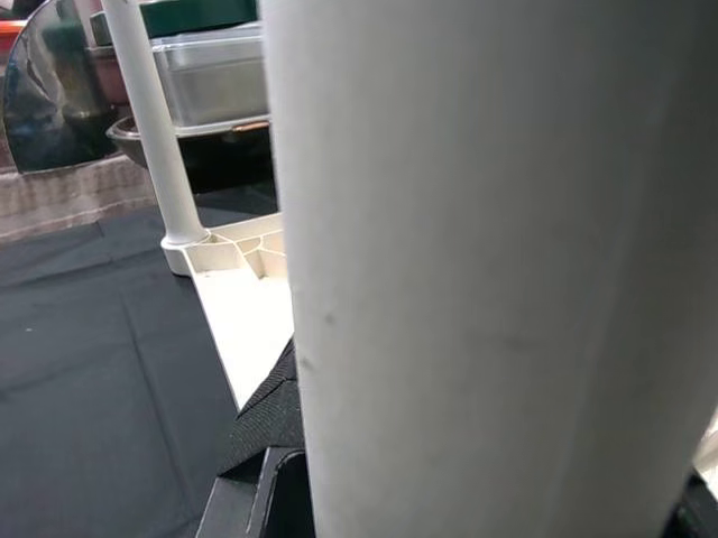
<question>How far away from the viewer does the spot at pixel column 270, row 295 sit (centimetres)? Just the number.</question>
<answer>41.0</answer>
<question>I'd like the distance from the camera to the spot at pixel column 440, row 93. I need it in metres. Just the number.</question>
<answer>0.040</answer>
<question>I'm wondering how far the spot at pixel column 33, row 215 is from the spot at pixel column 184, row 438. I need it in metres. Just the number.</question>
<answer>0.892</answer>
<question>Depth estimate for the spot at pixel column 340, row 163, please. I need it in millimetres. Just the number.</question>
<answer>46</answer>
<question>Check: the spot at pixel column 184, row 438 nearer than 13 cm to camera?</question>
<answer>nope</answer>
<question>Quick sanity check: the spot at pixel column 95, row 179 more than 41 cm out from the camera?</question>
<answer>yep</answer>
